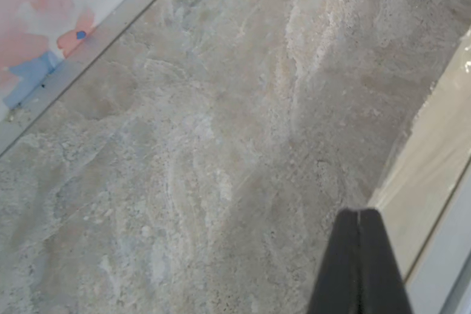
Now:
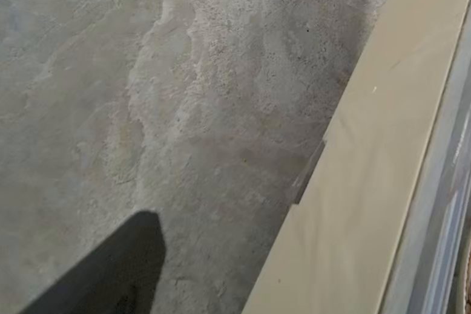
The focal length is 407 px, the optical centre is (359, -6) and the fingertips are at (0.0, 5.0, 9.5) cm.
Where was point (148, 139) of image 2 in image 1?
[299, 70]
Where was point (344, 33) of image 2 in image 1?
out of view
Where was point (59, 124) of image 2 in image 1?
[250, 63]
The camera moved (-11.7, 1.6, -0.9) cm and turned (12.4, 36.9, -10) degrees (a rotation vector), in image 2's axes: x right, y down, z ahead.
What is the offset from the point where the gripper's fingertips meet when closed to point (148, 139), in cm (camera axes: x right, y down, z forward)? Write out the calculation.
In image 1: (299, 70)
Lens distortion: small
Without the rotation = (299, 70) rotated by (-12.4, -36.9, 10) degrees = (-109, 177)
Shift in x = -109 - 148 = -257 px
Pixels from centre = -109 - 359 = -468 px
Depth = (focal length * move right - pixels from centre * move ahead) / shift = (407 * (-11.7) - (-468) * (-0.9)) / (-257) = (-4761.9 - 421.2) / (-257) = -5183.1 / (-257) = 20.2 cm
Right of the camera ~ -10.5 cm
Down from the camera ~ 6.7 cm
From the fingertips = (right, down, depth) - fingertips = (-10.5, 6.7, 20.2) - (0.0, 5.0, 9.5) = (-10.5, 1.7, 10.7) cm
Would the fingertips close on that exact spot? no
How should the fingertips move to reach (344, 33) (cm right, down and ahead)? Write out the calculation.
In image 1: out of view, so can't triangulate
Depth by eye ~ 31.2 cm
Right of the camera ~ -1.1 cm
Down from the camera ~ 2.8 cm
From the fingertips = (right, down, depth) - fingertips = (-1.1, 2.8, 31.2) - (0.0, 5.0, 9.5) = (-1.1, -2.2, 21.7) cm
Would the fingertips close on that exact spot? no
